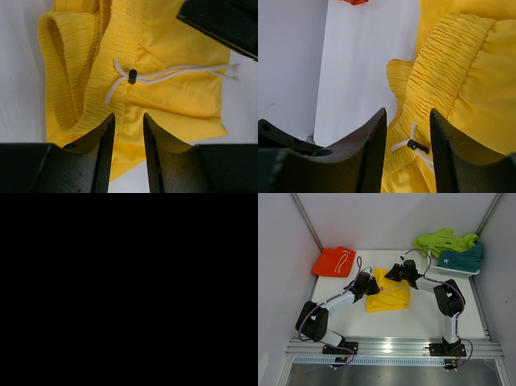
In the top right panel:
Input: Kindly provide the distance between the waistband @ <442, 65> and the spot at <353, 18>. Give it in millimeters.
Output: 332 millimeters
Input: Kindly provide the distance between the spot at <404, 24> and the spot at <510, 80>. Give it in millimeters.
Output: 213 millimeters
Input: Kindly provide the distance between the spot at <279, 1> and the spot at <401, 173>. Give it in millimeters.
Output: 536 millimeters
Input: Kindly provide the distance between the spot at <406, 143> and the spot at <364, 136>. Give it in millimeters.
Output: 137 millimeters
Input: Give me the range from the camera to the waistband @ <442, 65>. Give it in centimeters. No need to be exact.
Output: 19 centimeters
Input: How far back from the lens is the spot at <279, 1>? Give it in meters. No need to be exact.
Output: 0.56 meters
